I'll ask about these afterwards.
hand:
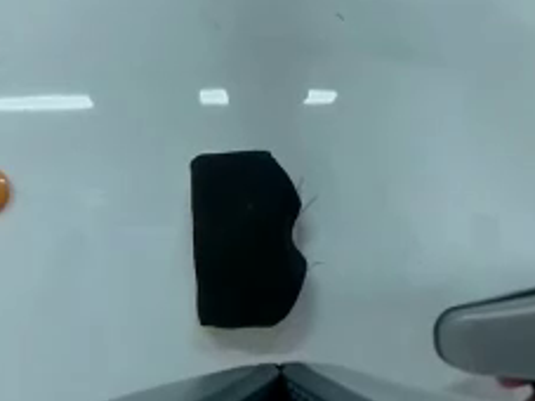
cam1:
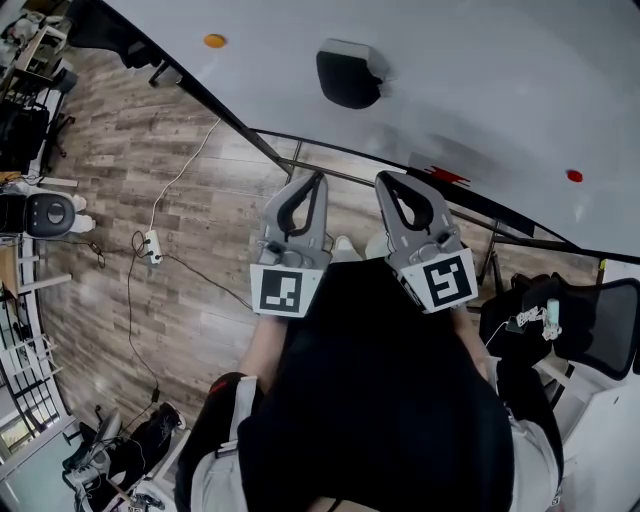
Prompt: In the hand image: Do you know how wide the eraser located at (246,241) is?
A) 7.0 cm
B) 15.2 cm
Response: A) 7.0 cm

